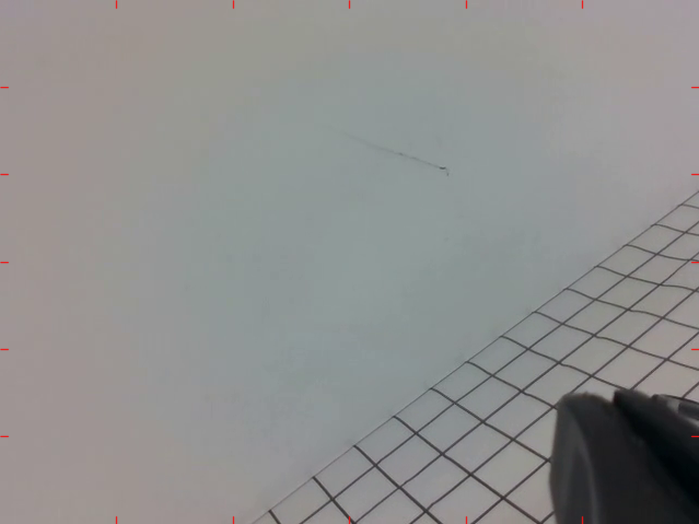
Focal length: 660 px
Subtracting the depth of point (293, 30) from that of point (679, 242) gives 25 cm.
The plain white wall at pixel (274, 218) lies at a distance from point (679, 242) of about 46 cm.
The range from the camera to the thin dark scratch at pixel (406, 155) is 54 cm.
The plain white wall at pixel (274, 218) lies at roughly 49 cm from the camera.
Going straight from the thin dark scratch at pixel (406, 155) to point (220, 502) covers 32 cm.
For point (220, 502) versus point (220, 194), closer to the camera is point (220, 194).
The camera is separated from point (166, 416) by 48 cm.
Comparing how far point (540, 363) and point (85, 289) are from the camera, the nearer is point (85, 289).
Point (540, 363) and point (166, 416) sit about 33 cm from each other.
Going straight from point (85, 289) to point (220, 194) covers 11 cm.
